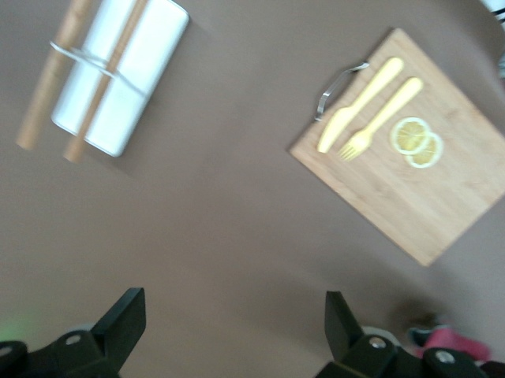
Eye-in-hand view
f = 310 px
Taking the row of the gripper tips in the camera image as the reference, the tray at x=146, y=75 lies above it.
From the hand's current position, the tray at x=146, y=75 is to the left.
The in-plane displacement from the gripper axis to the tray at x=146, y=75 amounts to 15.0cm left and 20.8cm up.
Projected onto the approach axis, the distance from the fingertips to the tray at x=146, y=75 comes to 30.2cm.
